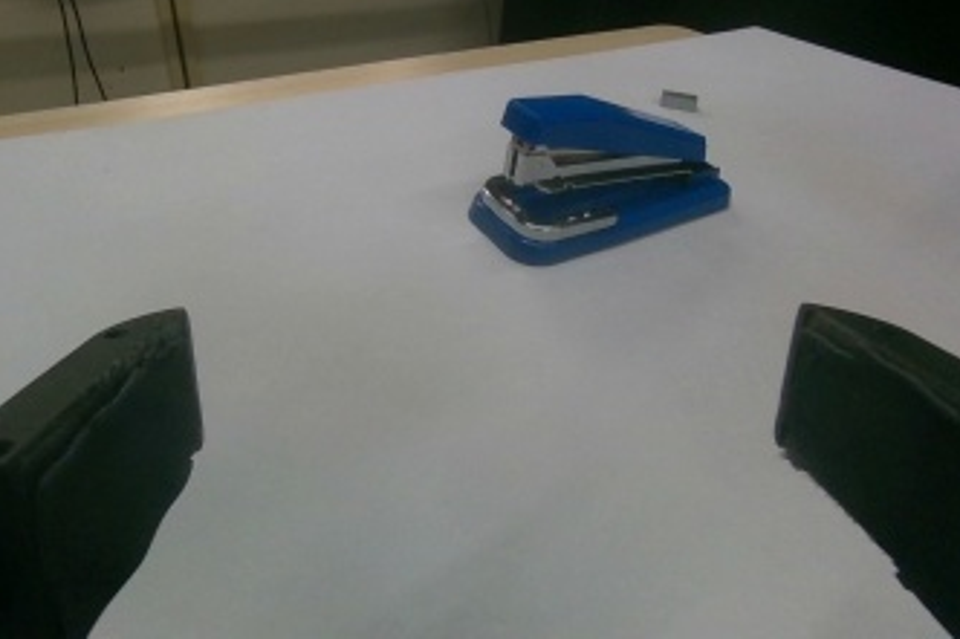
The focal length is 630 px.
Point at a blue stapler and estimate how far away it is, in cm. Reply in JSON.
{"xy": [605, 180], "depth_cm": 28.7}
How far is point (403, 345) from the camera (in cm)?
23.1
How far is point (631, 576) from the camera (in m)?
0.165
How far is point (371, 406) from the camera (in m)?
0.207
